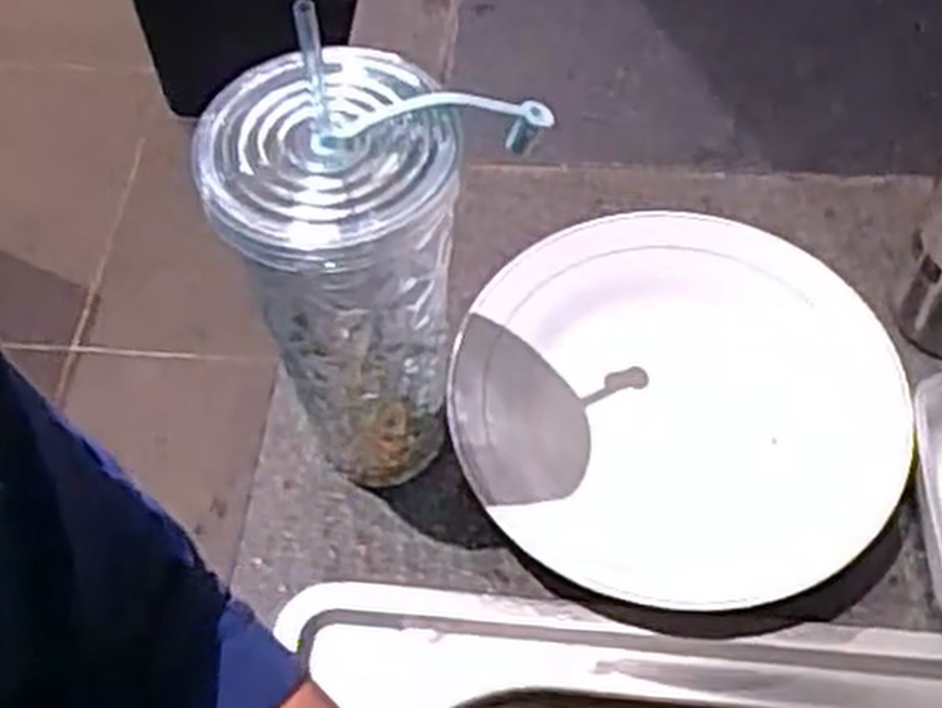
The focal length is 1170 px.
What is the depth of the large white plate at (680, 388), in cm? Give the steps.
Endpoints: (446, 413), (911, 413)
True size ≈ 24.3 cm
Size in pixels = 911 − 446 = 465 px
Depth = focal length × true size / size in pixels = 1170 × 24.3 / 465 = 61.1 cm
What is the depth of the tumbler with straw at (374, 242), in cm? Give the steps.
Endpoints: (478, 95), (346, 478)
True size ≈ 18.7 cm
Size in pixels = √((478 − 346)² + (478 − 95)²) = 405 px
Depth = focal length × true size / size in pixels = 1170 × 18.7 / 405 = 54.0 cm
